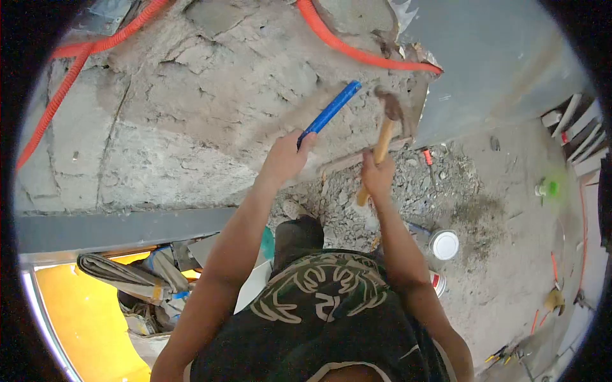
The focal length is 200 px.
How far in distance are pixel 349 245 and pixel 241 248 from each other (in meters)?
1.140

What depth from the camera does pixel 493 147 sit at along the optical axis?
0.931 metres

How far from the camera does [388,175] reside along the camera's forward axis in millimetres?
406

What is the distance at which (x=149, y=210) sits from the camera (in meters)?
0.829

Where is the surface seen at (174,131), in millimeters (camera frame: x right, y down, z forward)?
(-386, -193, 405)

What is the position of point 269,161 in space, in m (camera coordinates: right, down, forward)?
(-0.090, -0.079, 0.369)

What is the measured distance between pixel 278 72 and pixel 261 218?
301 mm

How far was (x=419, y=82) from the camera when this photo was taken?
1.515 feet

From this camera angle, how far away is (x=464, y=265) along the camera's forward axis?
1.084 metres

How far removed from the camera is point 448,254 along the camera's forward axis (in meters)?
0.941

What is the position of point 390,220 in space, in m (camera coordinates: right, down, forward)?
(0.161, 0.038, 0.403)

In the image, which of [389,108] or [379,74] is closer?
[389,108]

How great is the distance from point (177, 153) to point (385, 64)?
660 mm

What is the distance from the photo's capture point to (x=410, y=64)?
13.62 inches

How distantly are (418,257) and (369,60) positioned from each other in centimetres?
44.2

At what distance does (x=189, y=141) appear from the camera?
1.583 feet

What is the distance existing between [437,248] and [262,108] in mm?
1143

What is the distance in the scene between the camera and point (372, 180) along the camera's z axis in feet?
1.369

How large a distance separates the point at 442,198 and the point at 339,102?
3.717ft
